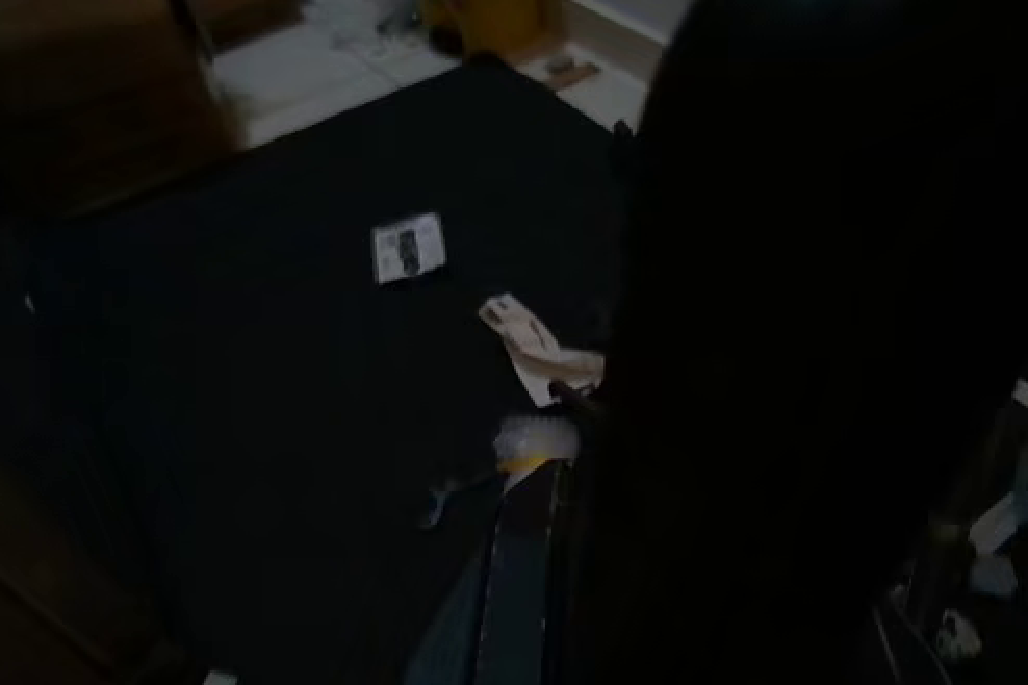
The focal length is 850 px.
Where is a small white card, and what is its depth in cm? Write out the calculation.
Position in the image: (408, 246)
Endpoints: (373, 257), (442, 239)
Span in pixels = √((442 − 373)² + (257 − 239)²) = 71 px
Actual span ≈ 10.0 cm
Distance = focal length × actual span / span in pixels = 850 × 10.0 / 71 = 119.7 cm
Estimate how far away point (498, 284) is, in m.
1.156
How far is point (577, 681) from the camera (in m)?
0.065
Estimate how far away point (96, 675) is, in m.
0.768
